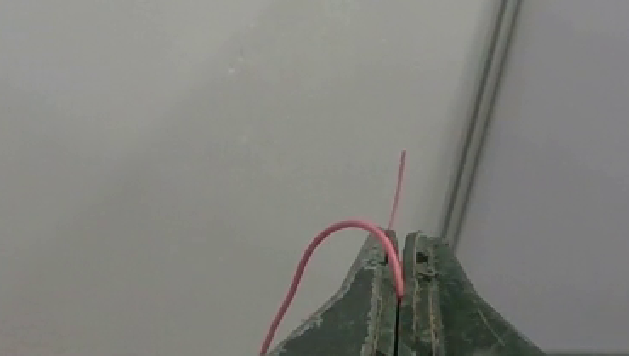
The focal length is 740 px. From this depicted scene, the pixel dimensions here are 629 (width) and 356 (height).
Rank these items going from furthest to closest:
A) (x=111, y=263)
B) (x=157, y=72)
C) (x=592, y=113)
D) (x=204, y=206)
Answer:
(x=592, y=113) > (x=204, y=206) > (x=111, y=263) > (x=157, y=72)

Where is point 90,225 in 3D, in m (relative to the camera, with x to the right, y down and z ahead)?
(-0.197, 0.042, 0.698)

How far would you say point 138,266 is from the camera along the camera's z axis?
2.490 feet

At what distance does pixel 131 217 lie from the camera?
28.56 inches

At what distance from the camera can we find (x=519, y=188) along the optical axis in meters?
1.066

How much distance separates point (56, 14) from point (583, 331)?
2.685 feet

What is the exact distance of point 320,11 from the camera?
2.550 feet

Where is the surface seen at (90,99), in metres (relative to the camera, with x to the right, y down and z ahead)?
(-0.183, -0.066, 0.642)

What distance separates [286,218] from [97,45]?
33.7cm

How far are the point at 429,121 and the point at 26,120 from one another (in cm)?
55.7

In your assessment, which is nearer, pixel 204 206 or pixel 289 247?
pixel 204 206

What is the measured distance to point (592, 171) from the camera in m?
0.971

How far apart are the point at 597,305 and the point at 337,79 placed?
0.507m

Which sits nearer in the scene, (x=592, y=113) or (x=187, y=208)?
(x=187, y=208)

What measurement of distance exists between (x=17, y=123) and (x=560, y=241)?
0.735 m

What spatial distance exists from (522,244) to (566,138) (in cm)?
18.4

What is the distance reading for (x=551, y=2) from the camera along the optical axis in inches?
37.87

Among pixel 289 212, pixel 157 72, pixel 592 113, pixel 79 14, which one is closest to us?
pixel 79 14

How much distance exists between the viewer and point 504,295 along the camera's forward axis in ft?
3.696

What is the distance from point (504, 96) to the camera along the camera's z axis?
1.048m

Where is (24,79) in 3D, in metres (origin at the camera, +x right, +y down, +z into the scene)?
(-0.218, -0.076, 0.596)

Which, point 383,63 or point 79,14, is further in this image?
point 383,63

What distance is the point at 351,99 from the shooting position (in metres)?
0.875
